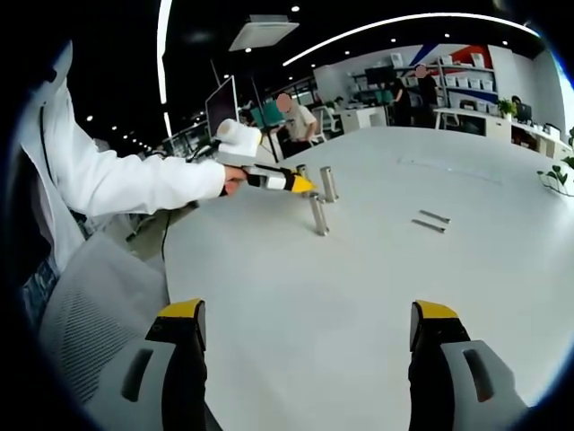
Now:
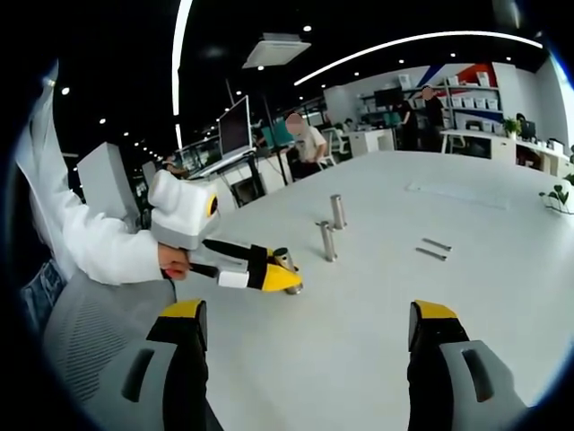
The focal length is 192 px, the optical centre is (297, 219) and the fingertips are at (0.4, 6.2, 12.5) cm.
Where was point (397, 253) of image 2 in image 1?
[393, 226]
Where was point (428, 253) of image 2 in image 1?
[425, 225]
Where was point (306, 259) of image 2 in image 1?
[296, 233]
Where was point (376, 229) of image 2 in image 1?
[369, 201]
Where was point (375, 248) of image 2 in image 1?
[369, 220]
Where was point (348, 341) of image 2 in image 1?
[345, 321]
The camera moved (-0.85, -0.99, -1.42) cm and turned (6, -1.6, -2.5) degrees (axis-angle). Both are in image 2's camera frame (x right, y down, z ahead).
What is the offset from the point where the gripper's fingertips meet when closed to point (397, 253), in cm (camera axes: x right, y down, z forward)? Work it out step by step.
Same point in image 1: (393, 226)
Lens distortion: too large to triangulate
Depth ≈ 25.1 cm
Right of the camera ≈ 14.7 cm
Down from the camera ≈ 4.9 cm
From the fingertips = (right, down, depth) - fingertips = (14.7, 4.9, 25.1) - (0.4, 6.2, 12.5) = (14.3, -1.3, 12.6) cm
Between the fingers? no
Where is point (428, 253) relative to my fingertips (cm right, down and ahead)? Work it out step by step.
Same point in image 1: (425, 225)
Lens distortion: too large to triangulate
Depth ≈ 22.9 cm
Right of the camera ≈ 19.0 cm
Down from the camera ≈ 4.8 cm
From the fingertips = (right, down, depth) - fingertips = (19.0, 4.8, 22.9) - (0.4, 6.2, 12.5) = (18.6, -1.4, 10.4) cm
Between the fingers? no
